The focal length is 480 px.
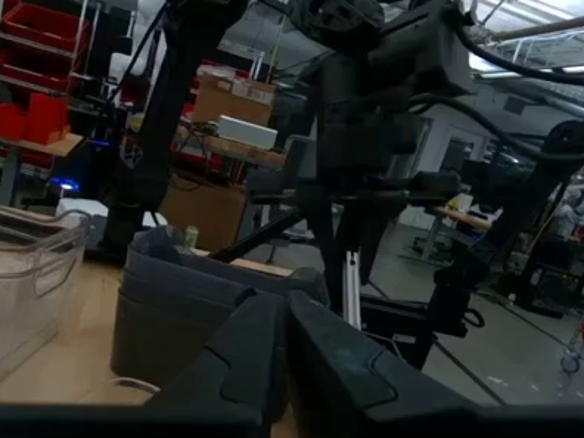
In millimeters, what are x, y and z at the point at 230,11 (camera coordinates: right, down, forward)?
(-78, -260, 598)

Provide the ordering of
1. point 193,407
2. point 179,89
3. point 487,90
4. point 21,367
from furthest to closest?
point 487,90 → point 179,89 → point 21,367 → point 193,407

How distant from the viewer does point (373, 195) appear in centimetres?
42.2

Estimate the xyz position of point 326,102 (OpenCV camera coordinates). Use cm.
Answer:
(3.0, -10.6, 44.5)

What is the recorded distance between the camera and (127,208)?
0.699 m

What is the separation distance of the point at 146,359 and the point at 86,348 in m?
0.077

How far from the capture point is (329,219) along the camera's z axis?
0.442 meters

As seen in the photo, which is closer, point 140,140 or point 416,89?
point 416,89

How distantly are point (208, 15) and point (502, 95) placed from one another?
5172mm

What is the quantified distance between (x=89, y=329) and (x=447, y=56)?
43.2 centimetres

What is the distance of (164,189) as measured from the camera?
2.279 ft

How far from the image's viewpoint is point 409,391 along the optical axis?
0.212 feet

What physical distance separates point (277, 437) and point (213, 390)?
0.402 meters

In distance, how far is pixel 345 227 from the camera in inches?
17.51

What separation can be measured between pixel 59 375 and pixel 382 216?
0.320 metres

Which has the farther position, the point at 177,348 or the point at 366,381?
the point at 177,348

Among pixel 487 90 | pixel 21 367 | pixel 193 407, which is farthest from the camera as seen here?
pixel 487 90

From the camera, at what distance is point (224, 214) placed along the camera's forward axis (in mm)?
2800

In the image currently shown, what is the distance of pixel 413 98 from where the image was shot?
0.430 m

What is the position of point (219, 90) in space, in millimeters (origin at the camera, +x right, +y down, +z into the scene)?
(-381, -660, 2454)

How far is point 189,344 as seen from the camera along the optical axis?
414mm

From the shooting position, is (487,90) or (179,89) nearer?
(179,89)

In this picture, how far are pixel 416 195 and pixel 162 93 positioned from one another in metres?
0.380
